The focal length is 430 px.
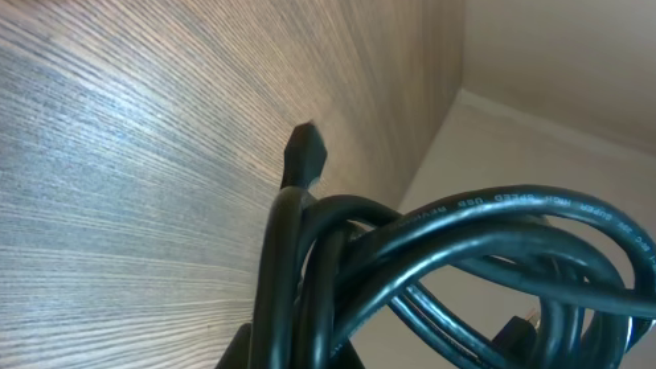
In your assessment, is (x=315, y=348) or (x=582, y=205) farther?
(x=582, y=205)

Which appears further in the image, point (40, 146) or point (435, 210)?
point (40, 146)

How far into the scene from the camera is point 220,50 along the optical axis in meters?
0.252

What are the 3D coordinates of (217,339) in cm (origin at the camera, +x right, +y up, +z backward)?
(-11.2, -15.6, -42.1)

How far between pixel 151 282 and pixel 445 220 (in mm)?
242

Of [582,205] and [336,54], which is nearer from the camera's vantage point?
[582,205]

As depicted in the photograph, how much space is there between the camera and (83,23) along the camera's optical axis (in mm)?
172

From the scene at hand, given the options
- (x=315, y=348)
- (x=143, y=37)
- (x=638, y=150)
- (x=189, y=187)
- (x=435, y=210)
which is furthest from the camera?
(x=638, y=150)

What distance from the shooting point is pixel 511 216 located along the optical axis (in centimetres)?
11.3

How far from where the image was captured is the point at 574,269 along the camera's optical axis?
4.66 inches

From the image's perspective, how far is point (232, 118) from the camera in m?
0.288

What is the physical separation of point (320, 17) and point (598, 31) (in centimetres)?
46.7

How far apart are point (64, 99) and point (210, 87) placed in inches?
3.69

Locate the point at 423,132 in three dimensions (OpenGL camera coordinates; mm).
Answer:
(180, 98, -836)

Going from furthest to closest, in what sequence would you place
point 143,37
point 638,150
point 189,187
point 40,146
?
point 638,150
point 189,187
point 143,37
point 40,146

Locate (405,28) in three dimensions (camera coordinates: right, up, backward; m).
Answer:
(0.088, 0.180, -0.508)

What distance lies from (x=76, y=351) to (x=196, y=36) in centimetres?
20.2

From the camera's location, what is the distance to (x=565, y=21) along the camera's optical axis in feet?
2.034

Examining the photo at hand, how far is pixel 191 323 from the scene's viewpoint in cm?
36.0

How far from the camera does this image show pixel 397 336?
0.880 meters

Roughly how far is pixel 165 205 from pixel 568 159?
0.834 meters

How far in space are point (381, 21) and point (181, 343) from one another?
359 millimetres

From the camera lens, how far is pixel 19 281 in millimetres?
193
